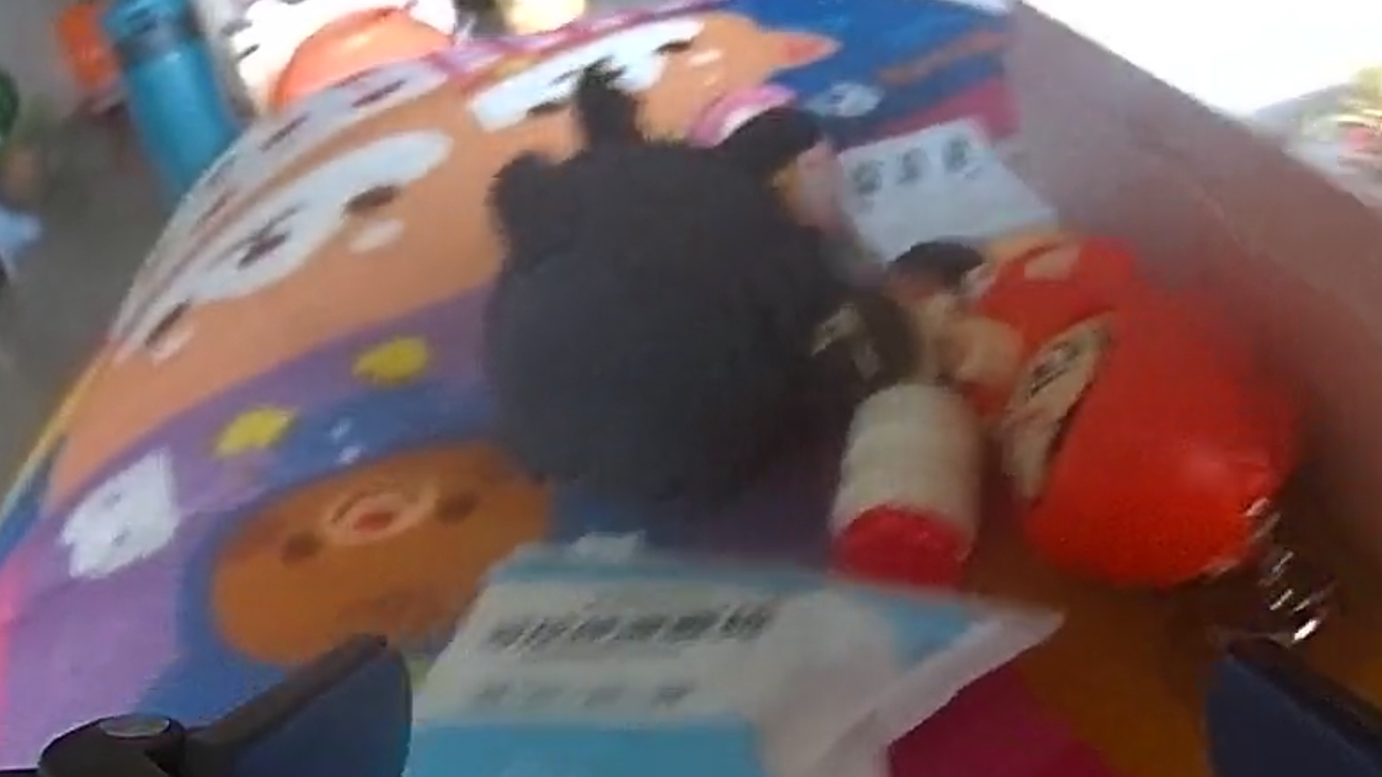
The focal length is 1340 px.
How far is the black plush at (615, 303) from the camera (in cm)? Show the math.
Real size ~ 7.1 cm
Edge pixels: (486, 362), (798, 221)
Size in pixels = sqrt((798 - 486)**2 + (362 - 221)**2) = 342 px
Depth = focal length * real size / size in pixels = 1340 * 7.1 / 342 = 27.8 cm
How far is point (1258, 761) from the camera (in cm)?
12.2
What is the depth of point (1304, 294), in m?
0.211
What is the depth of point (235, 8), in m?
1.117
